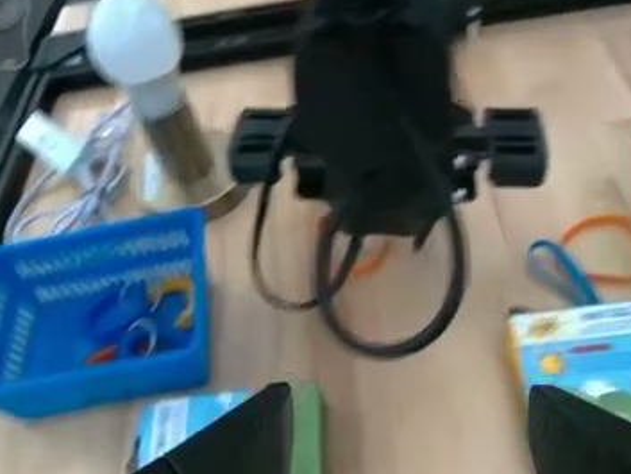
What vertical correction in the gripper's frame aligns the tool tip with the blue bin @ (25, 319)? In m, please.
0.083 down
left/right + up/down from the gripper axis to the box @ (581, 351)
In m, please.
0.109 right / 0.071 down
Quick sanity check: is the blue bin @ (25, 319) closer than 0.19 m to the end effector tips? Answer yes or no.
No.
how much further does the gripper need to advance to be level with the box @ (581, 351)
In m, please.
0.194
